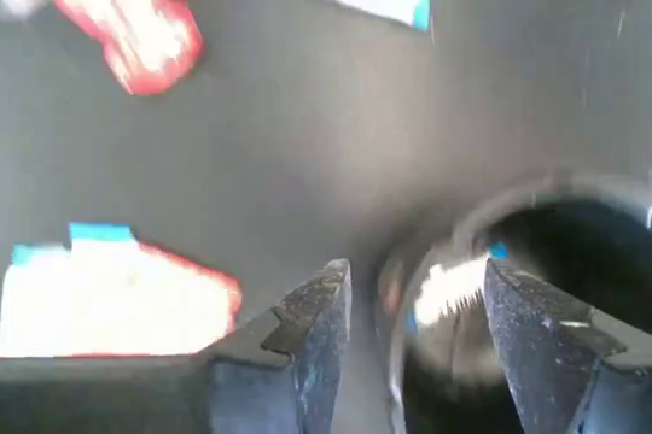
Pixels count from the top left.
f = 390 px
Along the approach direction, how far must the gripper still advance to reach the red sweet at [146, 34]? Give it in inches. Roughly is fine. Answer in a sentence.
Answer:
The gripper's remaining advance to be level with the red sweet at [146, 34] is 7 inches.
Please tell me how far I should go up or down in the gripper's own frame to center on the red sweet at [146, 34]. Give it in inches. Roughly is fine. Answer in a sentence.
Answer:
To line the gripper up with the red sweet at [146, 34] in its own frame, it must move 3 inches up.
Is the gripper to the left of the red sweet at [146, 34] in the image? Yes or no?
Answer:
no
